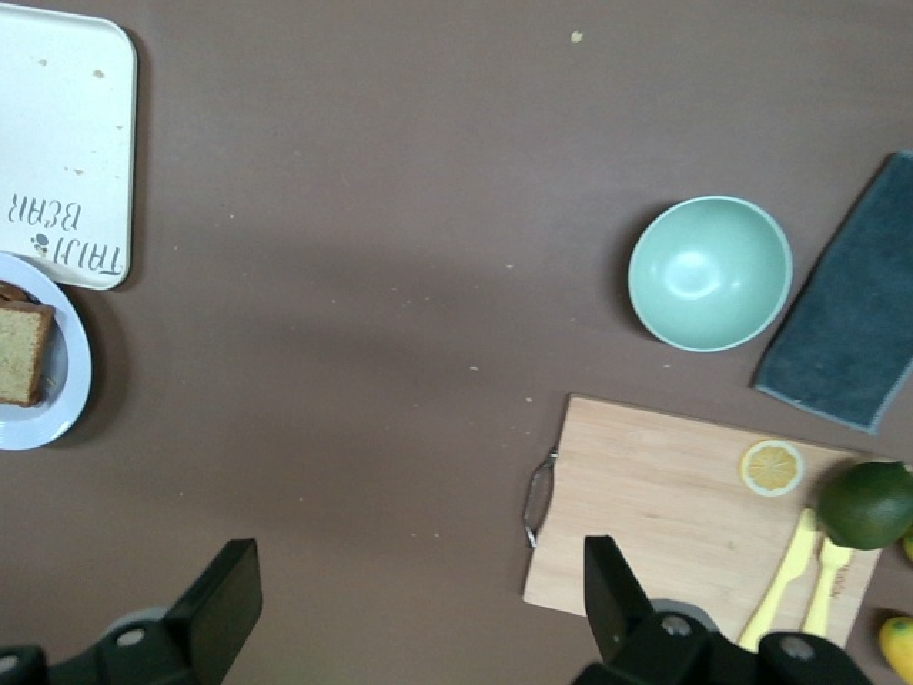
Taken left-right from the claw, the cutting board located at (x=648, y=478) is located twenty centimetres right.
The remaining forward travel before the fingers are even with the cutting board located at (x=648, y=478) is thirty-seven centimetres.
